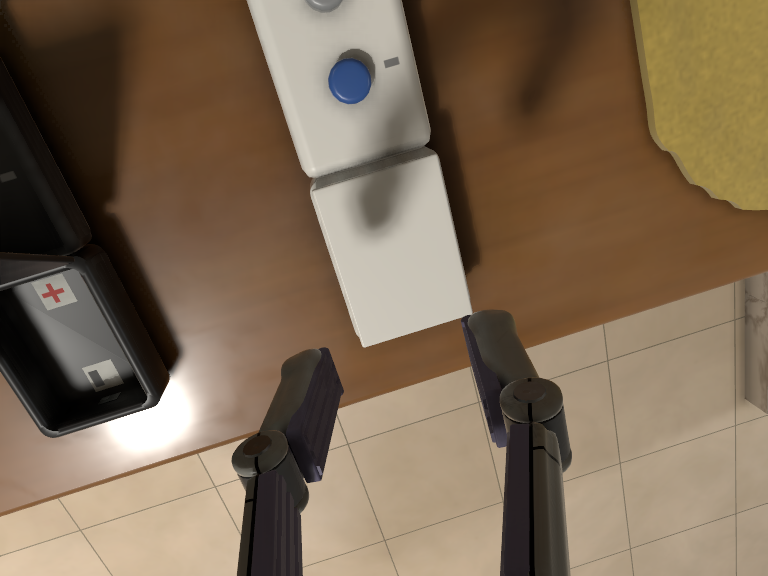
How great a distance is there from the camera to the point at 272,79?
7.12 inches

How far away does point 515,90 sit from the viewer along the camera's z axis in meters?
0.194

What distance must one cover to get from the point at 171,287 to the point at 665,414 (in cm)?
141.6

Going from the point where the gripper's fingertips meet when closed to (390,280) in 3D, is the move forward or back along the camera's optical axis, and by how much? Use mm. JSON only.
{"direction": "forward", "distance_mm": 63}

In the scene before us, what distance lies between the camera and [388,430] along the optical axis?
121.1cm

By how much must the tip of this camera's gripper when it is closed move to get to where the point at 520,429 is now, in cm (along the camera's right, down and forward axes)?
(2.1, 0.1, -3.6)

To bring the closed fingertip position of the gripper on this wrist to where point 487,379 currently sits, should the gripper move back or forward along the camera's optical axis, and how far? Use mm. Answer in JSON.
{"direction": "back", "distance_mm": 20}

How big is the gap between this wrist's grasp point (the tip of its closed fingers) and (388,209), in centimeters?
7.5

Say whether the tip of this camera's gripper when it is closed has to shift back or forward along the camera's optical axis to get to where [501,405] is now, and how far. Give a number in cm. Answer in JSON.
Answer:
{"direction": "back", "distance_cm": 2.9}

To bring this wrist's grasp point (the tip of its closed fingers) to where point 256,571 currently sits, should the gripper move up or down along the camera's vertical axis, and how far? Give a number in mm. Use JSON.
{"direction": "down", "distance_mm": 19}

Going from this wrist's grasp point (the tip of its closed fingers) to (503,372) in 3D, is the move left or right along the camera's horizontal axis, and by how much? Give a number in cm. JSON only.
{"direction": "right", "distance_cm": 2.1}

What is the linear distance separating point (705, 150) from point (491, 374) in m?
0.165

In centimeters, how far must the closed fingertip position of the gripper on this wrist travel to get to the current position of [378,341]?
7.2

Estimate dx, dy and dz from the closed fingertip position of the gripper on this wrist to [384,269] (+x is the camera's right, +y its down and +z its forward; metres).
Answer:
(-0.004, -0.032, 0.062)

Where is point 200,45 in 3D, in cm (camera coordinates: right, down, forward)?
(-6.3, -8.3, 17.4)

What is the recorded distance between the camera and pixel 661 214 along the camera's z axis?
0.221 metres

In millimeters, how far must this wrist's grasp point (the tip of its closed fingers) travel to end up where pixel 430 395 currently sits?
1094

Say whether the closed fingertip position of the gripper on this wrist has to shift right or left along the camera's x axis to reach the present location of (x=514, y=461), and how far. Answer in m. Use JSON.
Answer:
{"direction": "right", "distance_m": 0.018}

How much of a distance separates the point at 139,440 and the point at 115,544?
125.8cm

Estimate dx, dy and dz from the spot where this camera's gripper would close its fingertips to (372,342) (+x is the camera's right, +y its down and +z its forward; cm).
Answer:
(-0.9, -0.3, 7.2)
